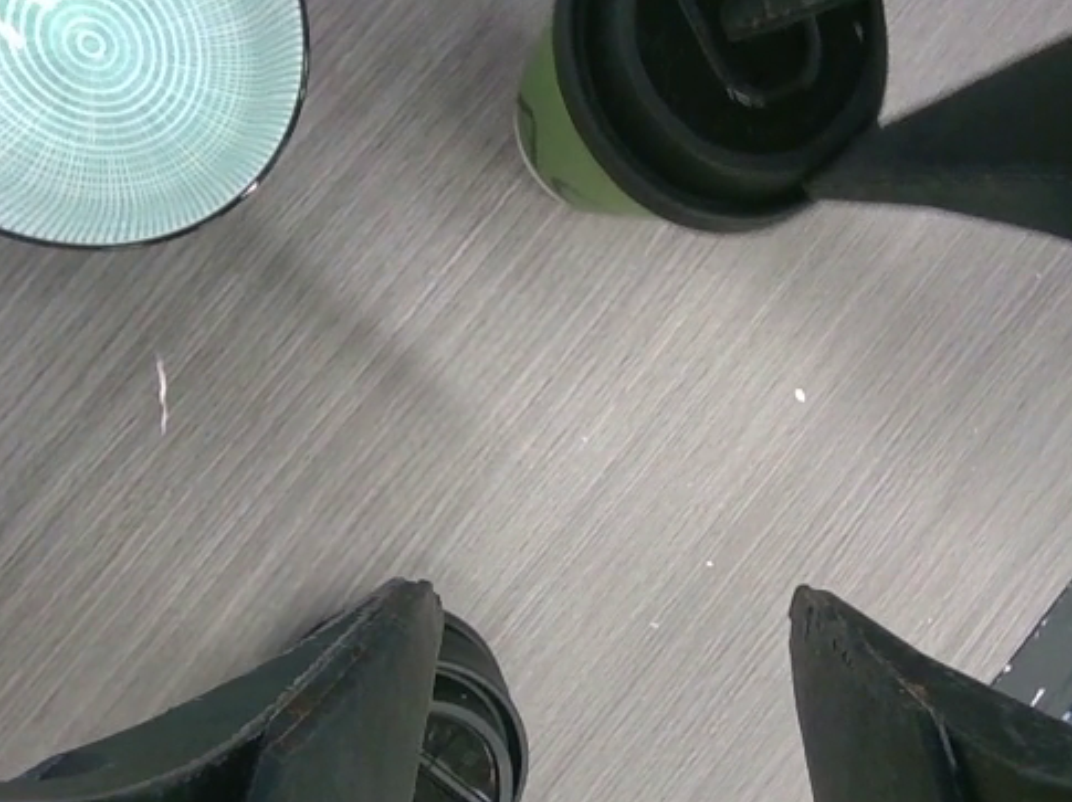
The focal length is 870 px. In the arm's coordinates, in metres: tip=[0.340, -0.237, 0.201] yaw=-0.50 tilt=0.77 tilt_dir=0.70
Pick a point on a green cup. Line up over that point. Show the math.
Green cup: pixel (631, 127)
Spot straight below the gripper: (448, 459)
Offset right in the image ~ 0.028 m
Offset up in the image ~ 0.094 m
Image right, in the arm's axes = (cos(yaw), sin(yaw)) = (cos(-0.50), sin(-0.50)) = (0.878, -0.479)
Image up, in the arm's axes = (-sin(yaw), cos(yaw)) = (0.479, 0.878)
Move = offset right * image right + offset up * image up = 0.028 * (0.878, -0.479) + 0.094 * (0.479, 0.878) = (0.070, 0.069) m
Target = tip + move = (0.340, -0.237) + (0.070, 0.069) = (0.410, -0.168) m
Distance to move = sqrt(0.070**2 + 0.069**2) = 0.098 m
Lined up to begin with (within 0.02 m)? 0.098 >= 0.02, so no
